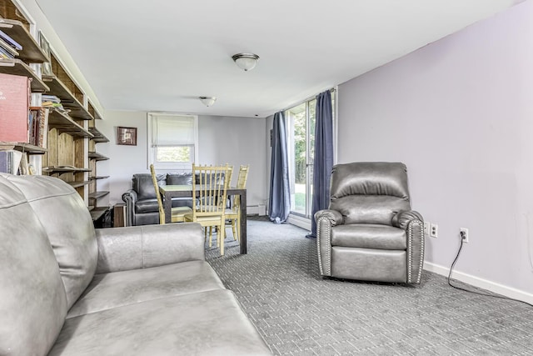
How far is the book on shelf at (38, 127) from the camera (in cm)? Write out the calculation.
Endpoints: (39, 106), (37, 146)
Real span ≈ 24.5 cm
Span in the image = sqrt((39 - 37)^2 + (146 - 106)^2) = 40 px
Focal length ≈ 320 px
Distance from the camera = focal length * real span / span in the image = 320 * 24.5 / 40 = 196.0 cm
